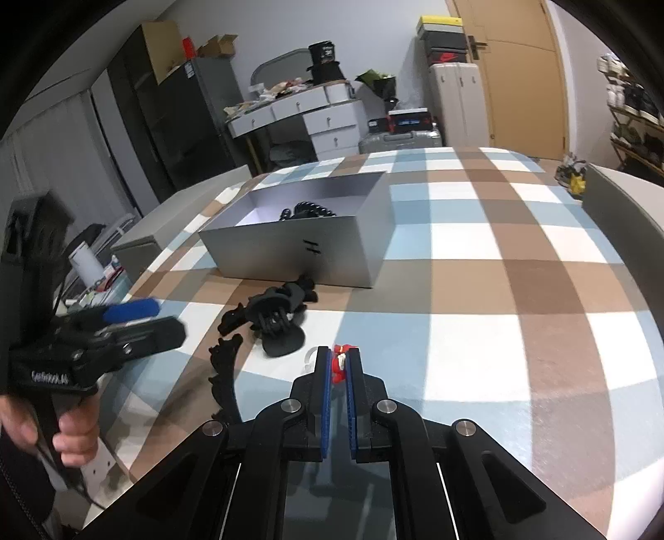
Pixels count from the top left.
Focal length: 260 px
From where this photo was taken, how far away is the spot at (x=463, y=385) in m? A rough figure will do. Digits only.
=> 0.13
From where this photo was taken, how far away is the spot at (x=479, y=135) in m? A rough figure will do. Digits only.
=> 1.18
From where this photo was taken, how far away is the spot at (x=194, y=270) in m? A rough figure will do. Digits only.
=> 0.32
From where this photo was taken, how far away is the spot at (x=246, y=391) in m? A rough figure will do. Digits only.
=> 0.16
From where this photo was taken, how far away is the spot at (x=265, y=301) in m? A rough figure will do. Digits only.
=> 0.17
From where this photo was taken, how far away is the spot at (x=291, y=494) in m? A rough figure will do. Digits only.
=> 0.10
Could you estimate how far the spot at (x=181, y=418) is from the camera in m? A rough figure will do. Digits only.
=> 0.15
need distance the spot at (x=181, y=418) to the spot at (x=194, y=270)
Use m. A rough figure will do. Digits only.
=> 0.23
